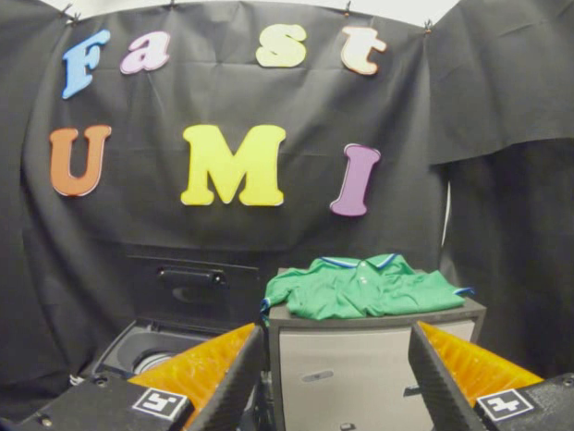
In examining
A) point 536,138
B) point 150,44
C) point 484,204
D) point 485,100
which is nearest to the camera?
point 536,138

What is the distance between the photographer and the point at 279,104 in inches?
39.21

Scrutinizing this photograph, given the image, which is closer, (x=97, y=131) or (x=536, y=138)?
(x=536, y=138)

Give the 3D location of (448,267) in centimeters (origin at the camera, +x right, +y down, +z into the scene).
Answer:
(58.0, 22.4, 95.3)

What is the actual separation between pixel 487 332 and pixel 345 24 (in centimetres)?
144.8

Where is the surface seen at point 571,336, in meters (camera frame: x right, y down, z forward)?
(0.653, 0.349, 0.394)

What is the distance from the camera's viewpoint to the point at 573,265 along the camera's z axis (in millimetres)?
431

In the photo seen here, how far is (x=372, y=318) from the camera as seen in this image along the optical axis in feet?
1.405

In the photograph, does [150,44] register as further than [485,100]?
Yes

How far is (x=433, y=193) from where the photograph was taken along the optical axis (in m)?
0.979

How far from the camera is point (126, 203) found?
3.310 feet

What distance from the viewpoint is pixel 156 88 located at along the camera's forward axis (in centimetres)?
98.3

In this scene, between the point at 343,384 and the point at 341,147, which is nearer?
the point at 343,384

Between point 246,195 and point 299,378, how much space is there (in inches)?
28.29

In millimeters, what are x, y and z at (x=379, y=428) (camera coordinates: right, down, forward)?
(156, 502, 428)

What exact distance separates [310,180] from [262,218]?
0.224 meters

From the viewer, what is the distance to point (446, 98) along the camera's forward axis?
0.869 meters

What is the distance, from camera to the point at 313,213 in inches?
41.00

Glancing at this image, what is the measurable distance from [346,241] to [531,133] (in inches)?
29.40

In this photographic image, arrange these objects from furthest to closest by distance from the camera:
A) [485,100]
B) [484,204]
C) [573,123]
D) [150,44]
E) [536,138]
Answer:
[150,44], [484,204], [485,100], [536,138], [573,123]

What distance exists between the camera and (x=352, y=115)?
3.319 feet

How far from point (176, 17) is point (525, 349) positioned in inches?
75.48

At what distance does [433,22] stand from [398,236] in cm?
114.9
